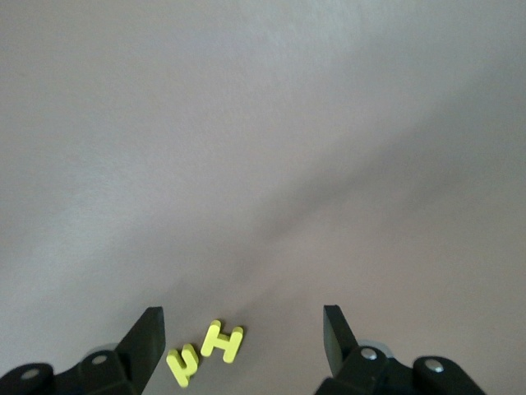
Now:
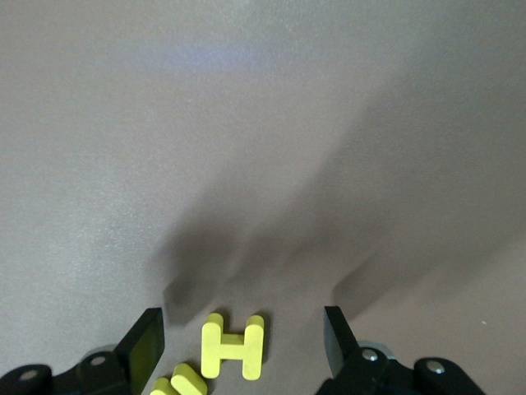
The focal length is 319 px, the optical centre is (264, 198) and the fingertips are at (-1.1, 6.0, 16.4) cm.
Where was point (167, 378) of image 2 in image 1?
[177, 350]
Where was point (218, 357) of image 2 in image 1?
[213, 345]
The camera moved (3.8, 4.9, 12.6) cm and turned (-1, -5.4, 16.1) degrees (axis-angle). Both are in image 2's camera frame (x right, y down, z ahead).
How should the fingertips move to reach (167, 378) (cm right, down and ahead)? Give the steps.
Match in image 1: (177, 350)
Lens distortion: small
With the camera's turn undone = (177, 350) rotated by (1, 5.4, -16.1) degrees = (252, 355)
Disparity in x = 252 - 167 = 85 px
Pixels from centre = 252 - 264 = -12 px
Depth = (focal length * move right - pixels from centre * move ahead) / disparity = (319 * 3.8 - (-12) * 12.6) / 85 = (1212.2 - (-151.2)) / 85 = 1363.4 / 85 = 16.0 cm
Right of the camera = (x - centre x) * depth / focal length = (167 - 264) * 16.0 / 319 = -4.9 cm
Down from the camera = (y - centre y) * depth / focal length = (378 - 198) * 16.0 / 319 = 9.0 cm
Offset = (right, down, depth) - fingertips = (-4.9, 9.0, 16.0) - (-1.1, 6.0, 16.4) = (-3.8, 3.0, -0.4) cm
Between the fingers? no
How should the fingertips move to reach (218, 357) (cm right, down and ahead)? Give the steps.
Match in image 1: (213, 345)
Lens distortion: small
With the camera's turn undone = (213, 345) rotated by (1, 5.4, -16.1) degrees = (285, 342)
Disparity in x = 285 - 218 = 67 px
Pixels from centre = 285 - 264 = 21 px
Depth = (focal length * move right - pixels from centre * move ahead) / disparity = (319 * 3.8 - 21 * 12.6) / 67 = (1212.2 - 264.6) / 67 = 947.6 / 67 = 14.1 cm
Right of the camera = (x - centre x) * depth / focal length = (218 - 264) * 14.1 / 319 = -2.0 cm
Down from the camera = (y - centre y) * depth / focal length = (357 - 198) * 14.1 / 319 = 7.0 cm
Offset = (right, down, depth) - fingertips = (-2.0, 7.0, 14.1) - (-1.1, 6.0, 16.4) = (-0.9, 1.0, -2.3) cm
Between the fingers? yes
